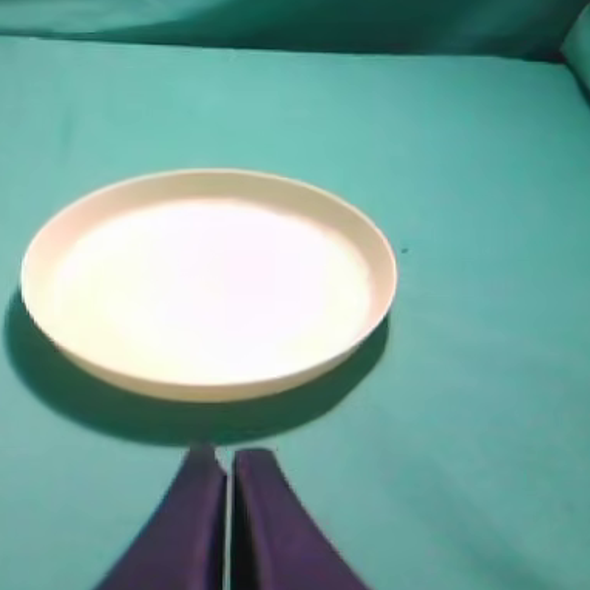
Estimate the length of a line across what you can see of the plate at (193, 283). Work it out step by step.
True span ≈ 18.0 cm
Opposite edges: (20, 284), (396, 284)
Span in the image = 396 − 20 = 376 px
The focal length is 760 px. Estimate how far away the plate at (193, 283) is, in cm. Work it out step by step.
Distance from the camera = focal length × true span ÷ span in the image = 760 × 18.0 ÷ 376 = 36.4 cm
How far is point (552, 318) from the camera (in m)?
0.374
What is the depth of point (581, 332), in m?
0.365
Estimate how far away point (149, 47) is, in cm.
68.6
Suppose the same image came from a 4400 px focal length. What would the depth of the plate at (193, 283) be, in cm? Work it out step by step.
Distance from the camera = focal length × true span ÷ span in the image = 4400 × 18.0 ÷ 376 = 210.6 cm
